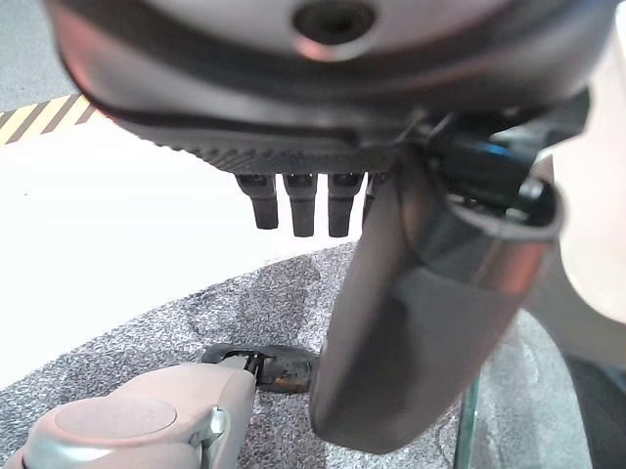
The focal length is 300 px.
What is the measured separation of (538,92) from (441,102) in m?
0.01

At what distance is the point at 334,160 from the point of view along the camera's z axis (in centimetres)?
6.8

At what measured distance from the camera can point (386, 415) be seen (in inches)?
2.95

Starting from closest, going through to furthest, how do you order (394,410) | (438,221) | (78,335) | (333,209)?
(438,221)
(394,410)
(333,209)
(78,335)

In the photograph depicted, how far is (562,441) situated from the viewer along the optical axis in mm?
519

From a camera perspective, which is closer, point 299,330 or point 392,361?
point 392,361

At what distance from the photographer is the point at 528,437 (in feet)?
1.68

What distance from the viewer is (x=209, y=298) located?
0.48 meters

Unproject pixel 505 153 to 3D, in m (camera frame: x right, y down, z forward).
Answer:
(0.030, -0.016, 0.049)

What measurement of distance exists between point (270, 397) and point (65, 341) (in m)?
0.31

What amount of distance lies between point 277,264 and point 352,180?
1.316 feet

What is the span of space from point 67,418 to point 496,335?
0.636 ft

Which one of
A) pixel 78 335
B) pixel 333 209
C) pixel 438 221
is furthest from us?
pixel 78 335

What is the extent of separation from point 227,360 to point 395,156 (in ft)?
1.37

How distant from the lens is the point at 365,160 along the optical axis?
0.07 m

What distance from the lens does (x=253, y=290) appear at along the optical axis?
1.624ft

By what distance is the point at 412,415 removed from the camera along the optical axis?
72 mm

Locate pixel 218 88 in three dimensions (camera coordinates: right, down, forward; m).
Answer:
(-0.018, -0.027, 0.050)

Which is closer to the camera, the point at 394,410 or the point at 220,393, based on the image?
the point at 394,410

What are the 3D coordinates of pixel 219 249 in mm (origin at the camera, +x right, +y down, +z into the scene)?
(-181, 2, 504)

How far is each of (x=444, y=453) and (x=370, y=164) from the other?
1.874ft

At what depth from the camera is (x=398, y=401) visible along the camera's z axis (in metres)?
0.07

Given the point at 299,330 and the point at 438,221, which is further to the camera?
the point at 299,330
